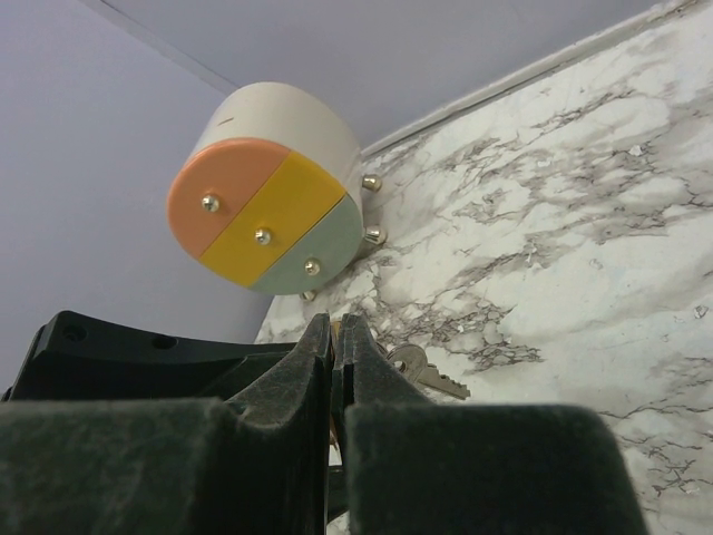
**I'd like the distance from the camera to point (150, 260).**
71.5 centimeters

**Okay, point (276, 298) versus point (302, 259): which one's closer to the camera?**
point (302, 259)

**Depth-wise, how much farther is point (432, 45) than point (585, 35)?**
8.7 centimeters

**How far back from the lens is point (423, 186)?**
57.7 centimeters

